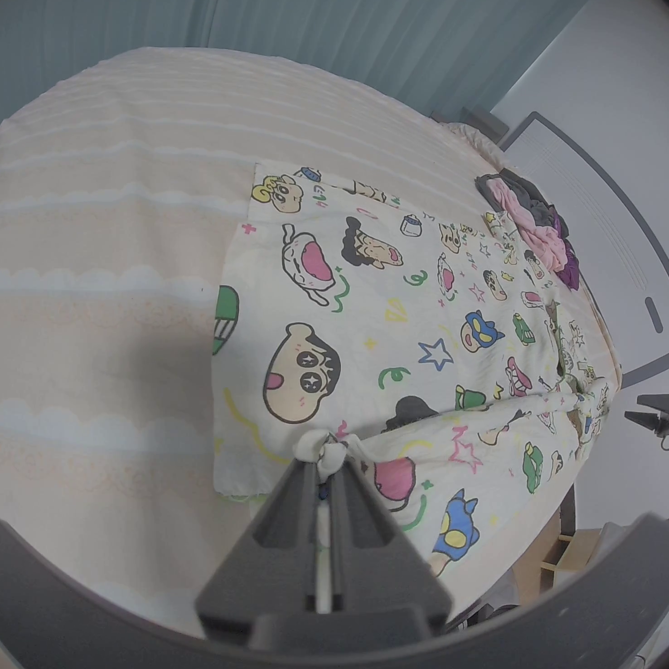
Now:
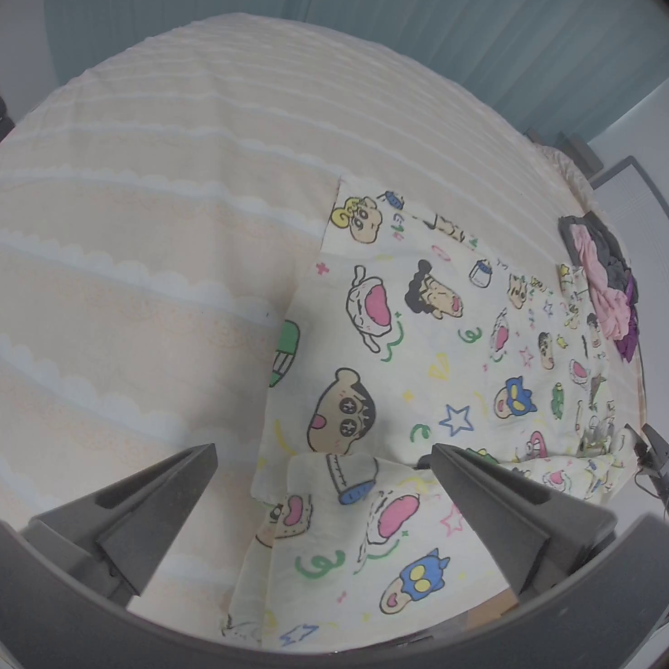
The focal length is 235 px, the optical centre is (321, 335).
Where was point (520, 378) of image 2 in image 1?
[478, 312]
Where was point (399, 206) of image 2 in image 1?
[317, 179]
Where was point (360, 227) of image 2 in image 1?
[282, 200]
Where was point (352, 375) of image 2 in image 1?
[305, 329]
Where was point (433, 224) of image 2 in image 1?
[353, 190]
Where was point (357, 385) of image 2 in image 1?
[312, 337]
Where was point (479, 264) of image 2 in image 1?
[407, 218]
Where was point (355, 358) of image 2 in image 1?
[304, 313]
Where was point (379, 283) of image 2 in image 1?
[311, 239]
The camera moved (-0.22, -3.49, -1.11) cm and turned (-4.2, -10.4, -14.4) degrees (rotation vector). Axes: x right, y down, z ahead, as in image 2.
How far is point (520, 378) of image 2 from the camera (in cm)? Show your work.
Same point in image 1: (478, 312)
Lens distortion: too large to triangulate
Estimated depth ≈ 18.5 cm
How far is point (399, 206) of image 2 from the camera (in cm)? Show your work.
Same point in image 1: (317, 179)
Lens distortion: too large to triangulate
Estimated depth ≈ 18.6 cm
